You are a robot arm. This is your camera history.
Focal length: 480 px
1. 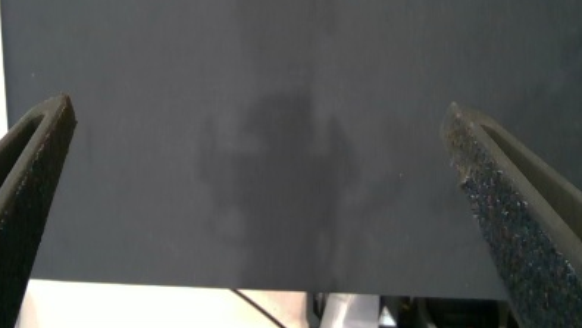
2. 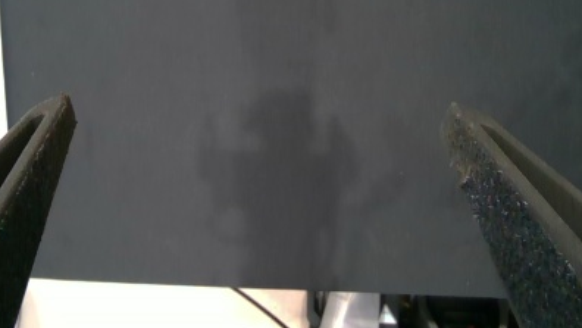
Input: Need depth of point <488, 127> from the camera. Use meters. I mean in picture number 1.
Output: Approx. 0.120 meters.
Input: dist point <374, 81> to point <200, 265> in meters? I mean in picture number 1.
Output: Approx. 0.232 meters.
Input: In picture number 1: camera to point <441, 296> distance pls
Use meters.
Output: Approx. 0.457 meters.
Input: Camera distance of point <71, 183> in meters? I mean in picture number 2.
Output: Approx. 0.437 meters.
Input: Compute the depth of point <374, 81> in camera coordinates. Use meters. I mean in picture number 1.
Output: Approx. 0.429 meters.
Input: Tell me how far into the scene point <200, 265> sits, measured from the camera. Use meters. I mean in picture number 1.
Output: Approx. 0.452 meters.
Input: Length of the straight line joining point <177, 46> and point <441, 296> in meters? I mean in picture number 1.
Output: Approx. 0.327 meters.
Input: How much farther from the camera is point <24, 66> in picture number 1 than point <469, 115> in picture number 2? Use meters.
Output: 0.297 meters.
